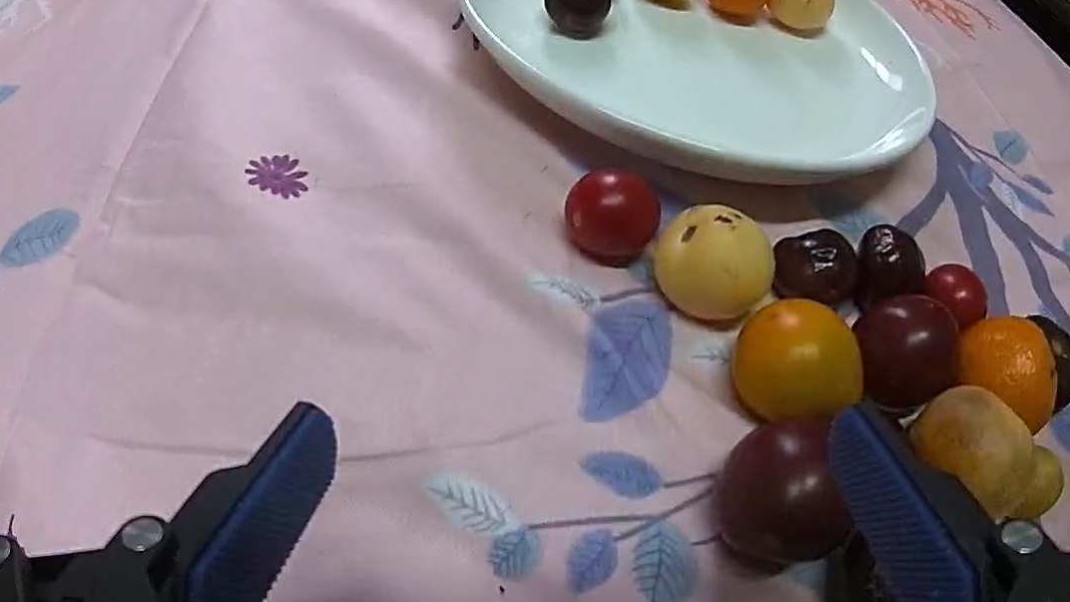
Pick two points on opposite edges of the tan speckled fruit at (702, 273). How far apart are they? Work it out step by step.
Physical size ≈ 3.6 cm
Opposite edges: (672, 304), (754, 223)
Size in the image = √((754 − 672)² + (304 − 223)²) = 115 px
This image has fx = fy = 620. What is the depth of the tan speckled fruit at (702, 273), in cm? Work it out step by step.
Depth = focal length × physical size ÷ size in the image = 620 × 3.6 ÷ 115 = 19.4 cm
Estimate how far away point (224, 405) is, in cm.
15.3
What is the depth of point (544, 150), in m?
0.24
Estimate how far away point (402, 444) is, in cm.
15.8
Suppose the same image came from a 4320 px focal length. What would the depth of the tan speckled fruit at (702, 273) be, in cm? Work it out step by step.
Depth = focal length × physical size ÷ size in the image = 4320 × 3.6 ÷ 115 = 135.2 cm
